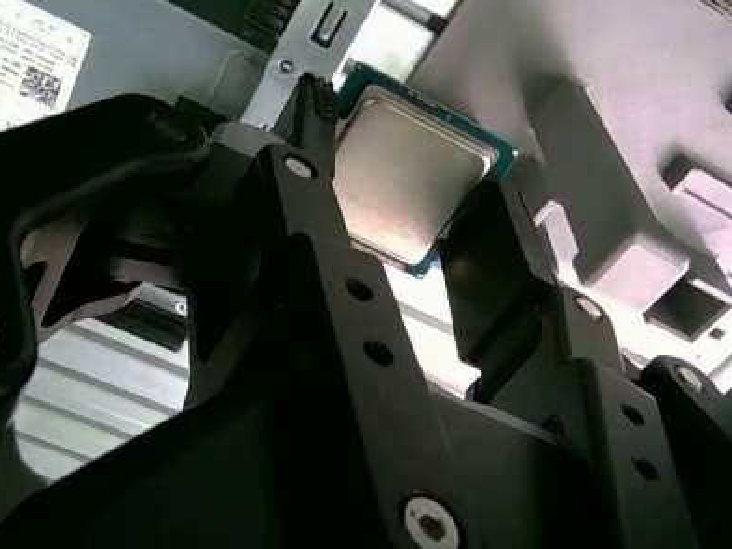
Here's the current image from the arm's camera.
Between the surface at x=136, y=495 and the surface at x=38, y=97, what's closest to the camera?
The surface at x=136, y=495
How far is the surface at x=189, y=138 from where the picture was taken, in meters?
0.109 meters
What distance separates the surface at x=2, y=54 from the camera, in meters?
0.195 meters
What's the z-distance of the surface at x=149, y=159 from the camera, in meters?
0.101 meters
Where along the depth axis is the surface at x=524, y=415, counting from the camera, in meters?
0.112 meters
